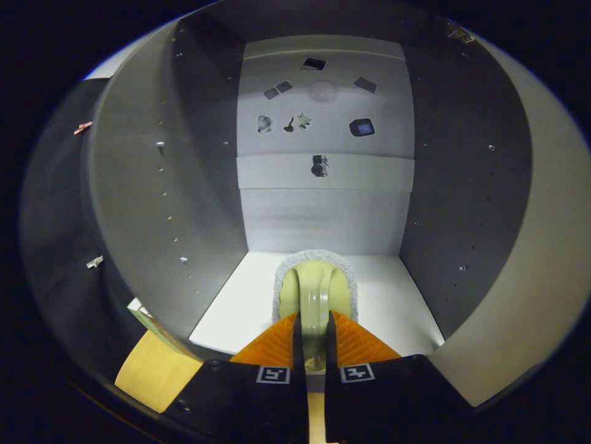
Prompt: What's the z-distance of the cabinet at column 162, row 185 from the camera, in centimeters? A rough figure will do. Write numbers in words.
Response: Eighteen centimetres.

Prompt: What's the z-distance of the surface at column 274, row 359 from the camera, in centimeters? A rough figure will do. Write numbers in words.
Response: Eight centimetres.

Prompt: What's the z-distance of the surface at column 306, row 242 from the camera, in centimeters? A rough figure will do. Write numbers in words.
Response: Forty-three centimetres.

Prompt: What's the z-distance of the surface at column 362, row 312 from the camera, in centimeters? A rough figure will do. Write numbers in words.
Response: Twenty-six centimetres.

